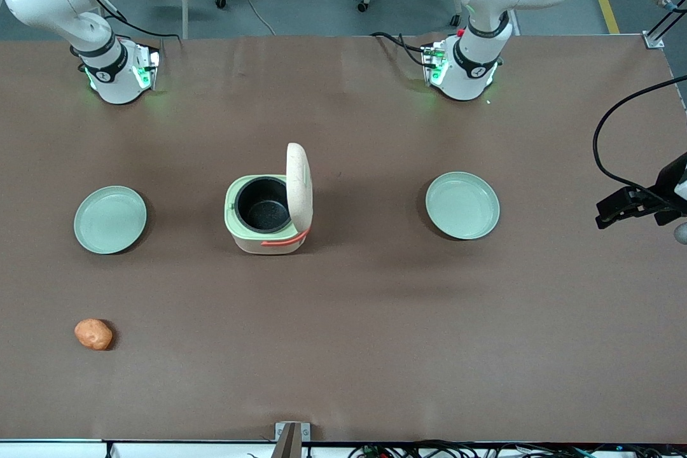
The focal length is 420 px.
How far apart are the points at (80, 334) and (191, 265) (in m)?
0.30
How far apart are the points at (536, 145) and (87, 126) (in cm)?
133.6
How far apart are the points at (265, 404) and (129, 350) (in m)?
0.36
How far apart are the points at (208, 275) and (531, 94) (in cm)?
111.0
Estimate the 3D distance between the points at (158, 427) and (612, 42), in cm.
176.0
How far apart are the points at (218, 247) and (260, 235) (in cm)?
21.1
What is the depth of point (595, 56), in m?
1.33
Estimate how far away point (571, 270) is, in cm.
108.6
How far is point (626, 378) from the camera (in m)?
0.99
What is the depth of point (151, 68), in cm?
134.3
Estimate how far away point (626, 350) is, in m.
1.01
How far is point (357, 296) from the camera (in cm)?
107.2
